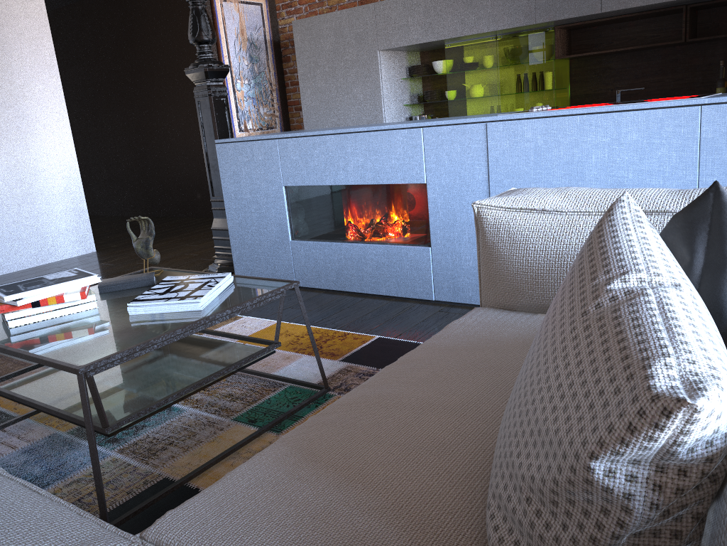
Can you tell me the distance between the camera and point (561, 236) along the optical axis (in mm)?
1517

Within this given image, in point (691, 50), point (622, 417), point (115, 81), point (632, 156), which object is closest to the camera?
point (622, 417)

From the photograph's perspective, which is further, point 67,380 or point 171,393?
point 67,380

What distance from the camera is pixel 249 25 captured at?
6473mm

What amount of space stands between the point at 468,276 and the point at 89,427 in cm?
183

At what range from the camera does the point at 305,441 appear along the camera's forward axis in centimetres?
107

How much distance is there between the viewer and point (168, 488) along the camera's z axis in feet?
5.24

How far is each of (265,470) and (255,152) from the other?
8.72 feet

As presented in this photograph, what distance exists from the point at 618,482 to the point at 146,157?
718cm

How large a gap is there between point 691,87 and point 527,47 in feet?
4.17

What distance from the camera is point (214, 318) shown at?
1.73 meters

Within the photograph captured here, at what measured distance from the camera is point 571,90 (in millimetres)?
5274

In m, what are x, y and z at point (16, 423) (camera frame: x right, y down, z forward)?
(-1.17, 0.49, 2.12)

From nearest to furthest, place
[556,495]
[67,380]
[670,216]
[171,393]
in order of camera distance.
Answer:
[556,495]
[670,216]
[171,393]
[67,380]

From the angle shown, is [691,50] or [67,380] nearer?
[67,380]

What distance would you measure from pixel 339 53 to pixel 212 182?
2.35m

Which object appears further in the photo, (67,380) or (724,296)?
(67,380)

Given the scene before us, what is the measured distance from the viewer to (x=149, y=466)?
69.3 inches

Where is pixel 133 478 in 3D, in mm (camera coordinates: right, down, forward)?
(-624, 546, 1705)

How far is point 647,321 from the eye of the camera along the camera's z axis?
0.57m

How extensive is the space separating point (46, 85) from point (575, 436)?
5350 mm

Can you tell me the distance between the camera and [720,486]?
1.73 ft

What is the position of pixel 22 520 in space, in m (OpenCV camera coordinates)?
(-0.49, 0.35, 0.91)
